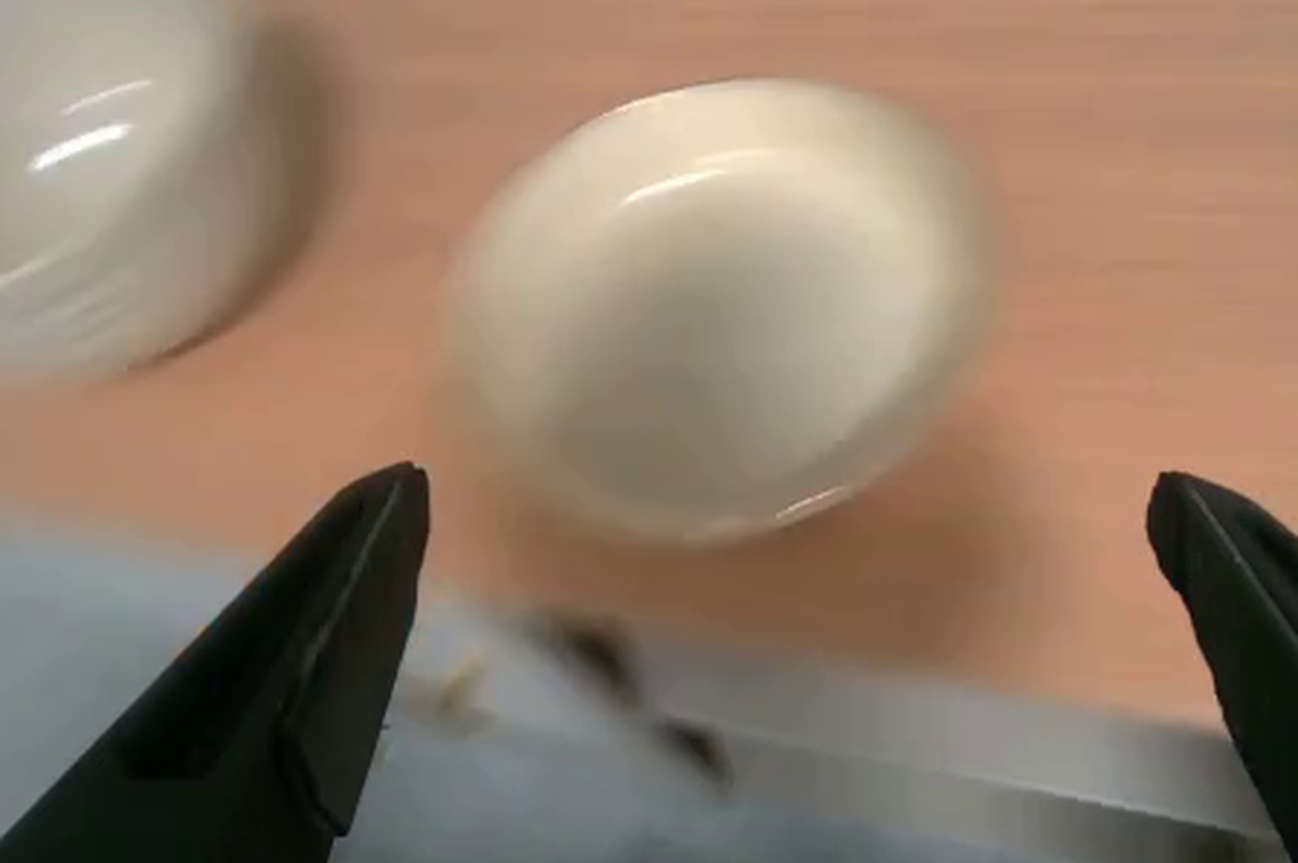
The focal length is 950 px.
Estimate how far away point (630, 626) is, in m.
0.25
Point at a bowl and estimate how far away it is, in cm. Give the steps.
Pixel: (719, 299)
Endpoints: (471, 396), (979, 218)
Size in pixels = √((979 - 471)² + (396 - 218)²) = 538 px
Real size ≈ 14.5 cm
Depth = focal length × real size / size in pixels = 950 × 14.5 / 538 = 25.6 cm
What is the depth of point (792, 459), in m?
0.26
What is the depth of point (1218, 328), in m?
0.24
